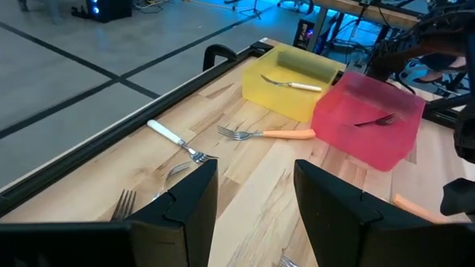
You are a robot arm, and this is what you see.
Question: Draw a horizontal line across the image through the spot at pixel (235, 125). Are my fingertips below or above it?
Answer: below

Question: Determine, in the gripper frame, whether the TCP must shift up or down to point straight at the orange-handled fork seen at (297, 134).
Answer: down

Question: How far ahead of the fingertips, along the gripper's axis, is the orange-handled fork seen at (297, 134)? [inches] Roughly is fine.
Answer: 15

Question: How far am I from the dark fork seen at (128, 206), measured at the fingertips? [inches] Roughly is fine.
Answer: 12

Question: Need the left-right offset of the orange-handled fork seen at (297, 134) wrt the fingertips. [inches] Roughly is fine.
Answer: 5 to the right

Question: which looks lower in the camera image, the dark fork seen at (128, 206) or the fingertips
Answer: the dark fork seen at (128, 206)

